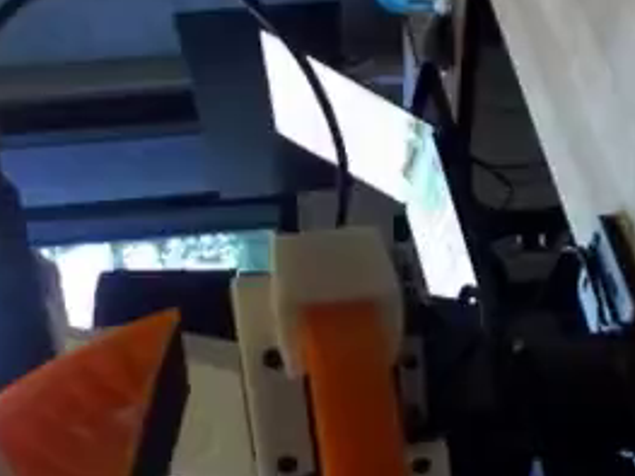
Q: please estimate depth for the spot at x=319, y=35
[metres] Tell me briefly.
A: The range from the camera to the spot at x=319, y=35 is 1.841m.
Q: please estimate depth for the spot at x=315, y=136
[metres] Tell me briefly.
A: The range from the camera to the spot at x=315, y=136 is 1.145m.
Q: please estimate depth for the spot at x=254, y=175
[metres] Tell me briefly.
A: The range from the camera to the spot at x=254, y=175 is 2.108m.
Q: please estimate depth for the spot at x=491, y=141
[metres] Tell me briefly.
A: The range from the camera to the spot at x=491, y=141 is 2.257m.
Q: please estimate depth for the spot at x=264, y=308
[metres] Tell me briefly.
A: The range from the camera to the spot at x=264, y=308 is 0.280m.
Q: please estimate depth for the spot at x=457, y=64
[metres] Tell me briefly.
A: The range from the camera to the spot at x=457, y=64 is 1.478m.
